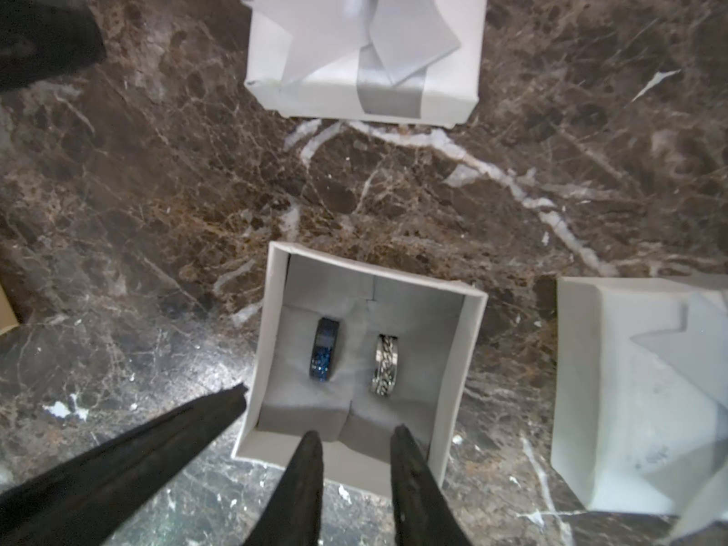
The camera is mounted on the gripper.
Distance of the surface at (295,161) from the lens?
Depth: 131 mm.
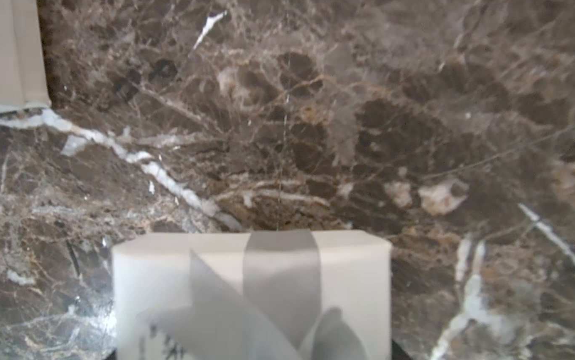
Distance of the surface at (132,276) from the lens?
Depth: 63 mm.
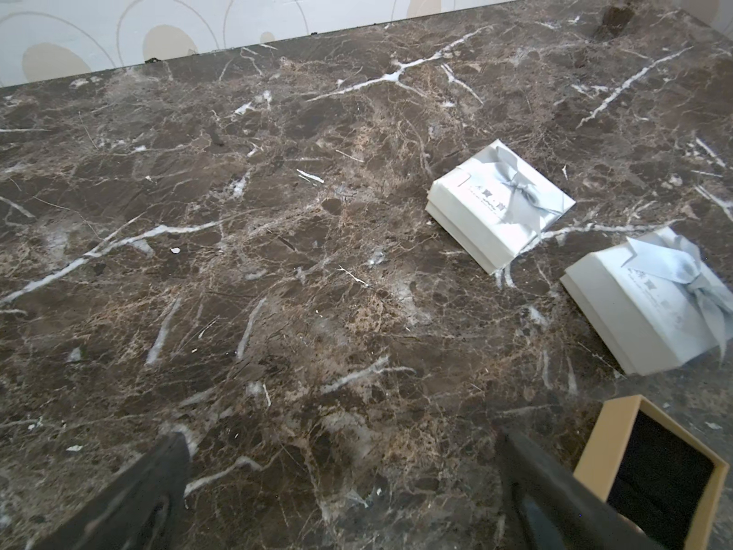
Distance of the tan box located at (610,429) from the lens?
Depth: 191 mm.
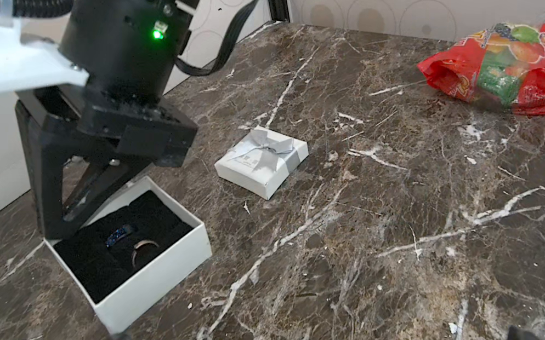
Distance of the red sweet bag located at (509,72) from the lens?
Depth: 383 mm.
